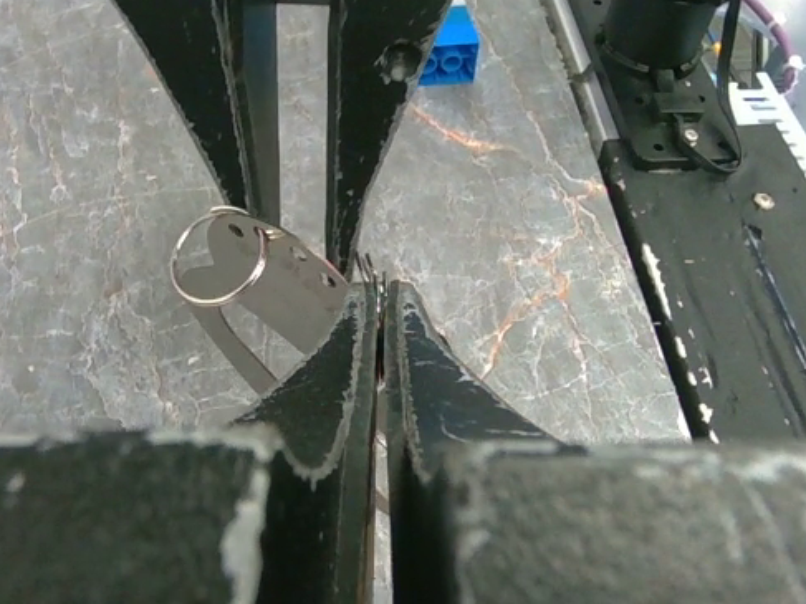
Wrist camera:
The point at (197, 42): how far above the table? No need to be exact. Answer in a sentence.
The point at (197, 42) is 23 cm above the table.
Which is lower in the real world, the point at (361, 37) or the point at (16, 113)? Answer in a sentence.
The one that's lower is the point at (16, 113).
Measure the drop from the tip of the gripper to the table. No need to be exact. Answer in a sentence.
To bring its tips level with the table, the hand must descend 18 cm.
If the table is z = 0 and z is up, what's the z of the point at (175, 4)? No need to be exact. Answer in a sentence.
Relative to the table, the height of the point at (175, 4) is 23 cm.
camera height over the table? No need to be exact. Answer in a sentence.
The lens's height over the table is 31 cm.
